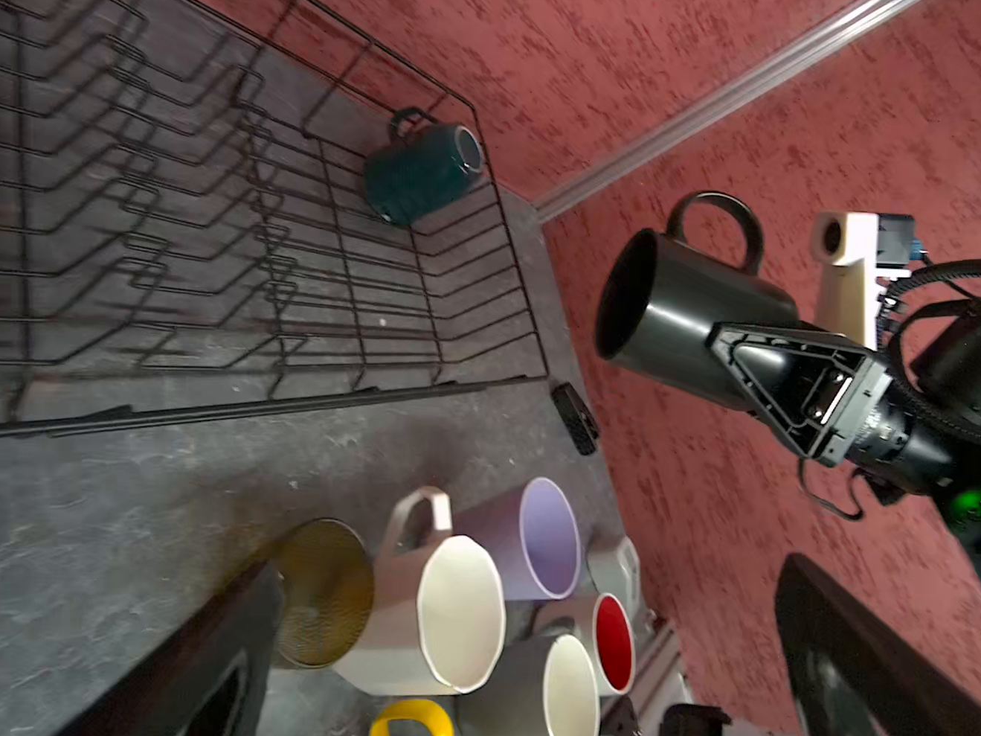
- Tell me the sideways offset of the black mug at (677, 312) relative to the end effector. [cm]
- About 8 centimetres right.
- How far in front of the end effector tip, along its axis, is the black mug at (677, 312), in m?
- 0.18 metres forward.
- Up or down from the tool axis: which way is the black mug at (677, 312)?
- Move down.
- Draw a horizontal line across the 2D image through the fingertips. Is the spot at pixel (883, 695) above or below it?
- In the 2D image, the spot at pixel (883, 695) is below the fingertips.
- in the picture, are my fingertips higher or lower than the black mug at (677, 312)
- The fingertips are lower in the picture.
